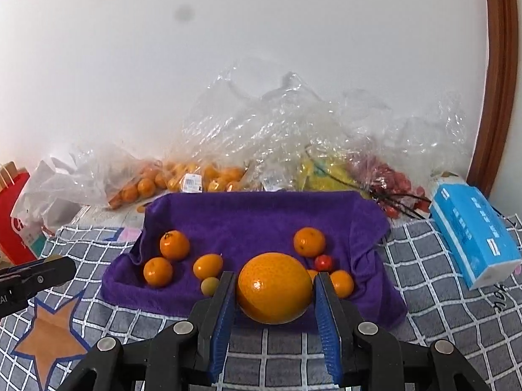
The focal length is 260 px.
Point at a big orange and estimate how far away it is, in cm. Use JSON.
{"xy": [274, 287], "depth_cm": 10.6}
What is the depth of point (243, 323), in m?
0.266
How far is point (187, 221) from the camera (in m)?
0.422
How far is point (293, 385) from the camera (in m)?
0.214
